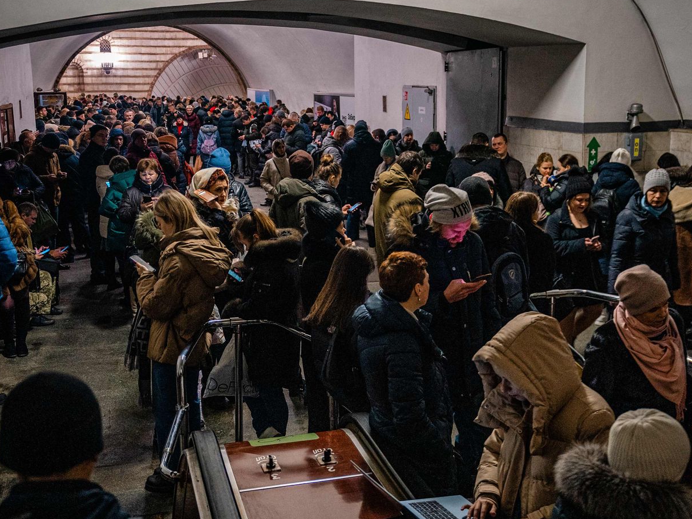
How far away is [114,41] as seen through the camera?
130 ft

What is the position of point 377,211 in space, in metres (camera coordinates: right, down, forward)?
(0.29, -0.44, 7.38)

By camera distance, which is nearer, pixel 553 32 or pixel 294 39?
pixel 553 32

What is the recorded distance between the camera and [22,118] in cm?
1587

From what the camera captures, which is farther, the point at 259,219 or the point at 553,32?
the point at 553,32

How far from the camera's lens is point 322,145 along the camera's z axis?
1433 cm

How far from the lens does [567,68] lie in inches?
390

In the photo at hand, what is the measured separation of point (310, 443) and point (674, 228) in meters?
3.84

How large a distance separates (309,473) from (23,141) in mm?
9520

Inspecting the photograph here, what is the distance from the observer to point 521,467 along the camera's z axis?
282 centimetres

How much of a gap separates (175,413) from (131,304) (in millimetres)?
2755

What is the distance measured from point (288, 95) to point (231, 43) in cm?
507

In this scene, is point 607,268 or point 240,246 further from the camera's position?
point 607,268

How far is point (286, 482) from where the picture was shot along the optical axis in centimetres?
359

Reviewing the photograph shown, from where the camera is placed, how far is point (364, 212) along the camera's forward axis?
1395cm

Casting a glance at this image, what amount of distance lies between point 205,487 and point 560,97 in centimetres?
809

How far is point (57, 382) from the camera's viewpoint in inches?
71.6

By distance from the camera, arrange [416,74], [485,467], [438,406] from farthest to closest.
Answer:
[416,74]
[438,406]
[485,467]

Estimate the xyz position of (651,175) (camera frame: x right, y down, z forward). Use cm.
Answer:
(239, -65, 611)

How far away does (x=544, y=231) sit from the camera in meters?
5.65

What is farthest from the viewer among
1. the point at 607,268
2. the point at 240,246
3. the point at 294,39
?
the point at 294,39

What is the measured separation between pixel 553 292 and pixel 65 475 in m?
4.19

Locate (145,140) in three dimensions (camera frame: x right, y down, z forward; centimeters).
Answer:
(-241, -144, 970)
